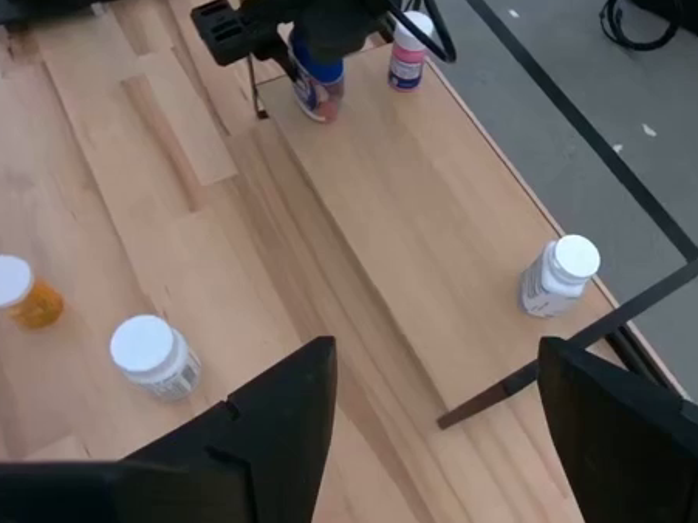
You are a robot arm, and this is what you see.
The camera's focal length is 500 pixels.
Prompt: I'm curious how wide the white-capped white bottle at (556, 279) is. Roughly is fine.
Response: ~46 mm

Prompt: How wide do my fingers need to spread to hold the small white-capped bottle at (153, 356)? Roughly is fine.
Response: ~47 mm

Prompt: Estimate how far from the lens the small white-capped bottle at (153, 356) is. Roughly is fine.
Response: ~363 mm

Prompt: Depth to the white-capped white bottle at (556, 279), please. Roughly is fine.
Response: ~416 mm

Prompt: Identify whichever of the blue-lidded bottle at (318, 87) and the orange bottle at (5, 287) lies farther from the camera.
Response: The blue-lidded bottle

